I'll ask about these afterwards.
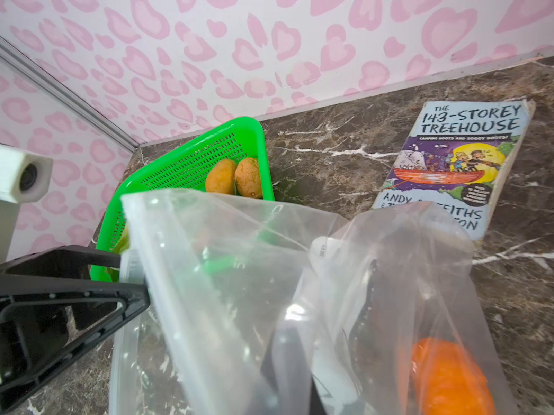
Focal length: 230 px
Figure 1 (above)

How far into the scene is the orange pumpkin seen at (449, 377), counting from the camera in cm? 13.3
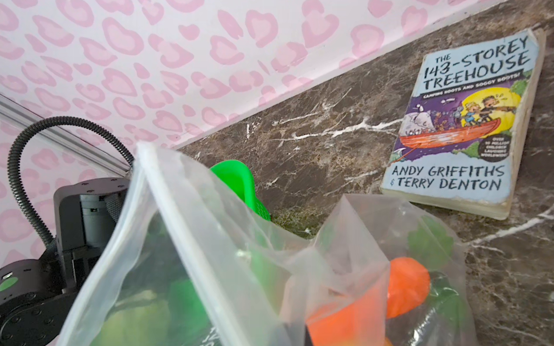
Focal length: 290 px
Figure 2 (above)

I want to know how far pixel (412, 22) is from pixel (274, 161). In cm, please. 31.2
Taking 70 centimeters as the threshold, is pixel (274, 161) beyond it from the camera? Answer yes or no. No
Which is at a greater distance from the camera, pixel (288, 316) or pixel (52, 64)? pixel (52, 64)
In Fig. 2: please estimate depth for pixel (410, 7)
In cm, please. 45.2
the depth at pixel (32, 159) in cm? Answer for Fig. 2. 76.9
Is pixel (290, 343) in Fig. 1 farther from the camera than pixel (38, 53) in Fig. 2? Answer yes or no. No
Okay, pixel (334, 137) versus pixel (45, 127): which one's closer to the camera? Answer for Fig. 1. pixel (334, 137)
